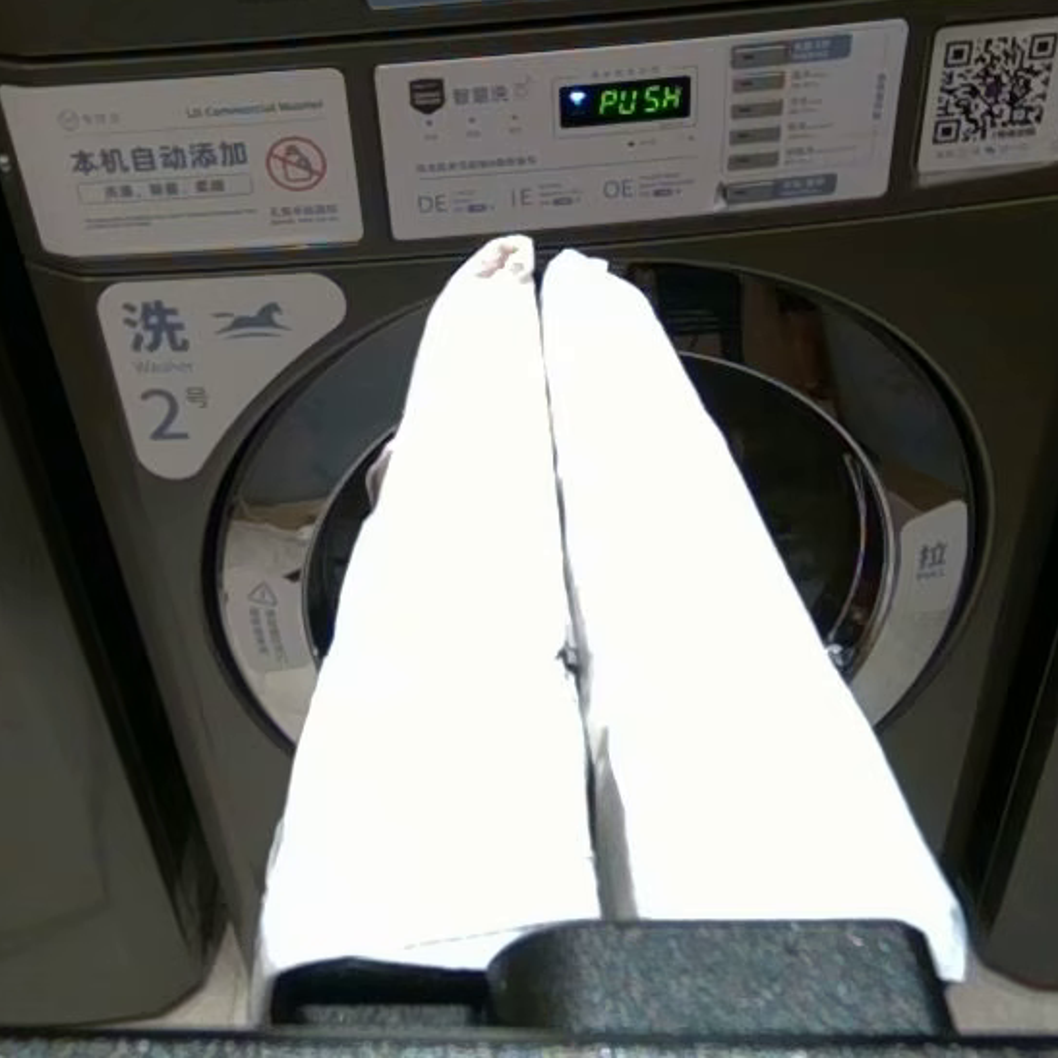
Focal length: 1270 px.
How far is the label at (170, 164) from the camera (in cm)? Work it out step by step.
Real size: about 19.0 cm
Edges: (20, 173), (353, 154)
Apparent size = sqrt((353 - 20)^2 + (173 - 154)^2) = 334 px
Depth = focal length * real size / apparent size = 1270 * 19.0 / 334 = 72.2 cm
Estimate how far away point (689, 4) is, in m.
0.654
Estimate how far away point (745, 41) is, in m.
0.667
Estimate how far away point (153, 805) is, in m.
1.130
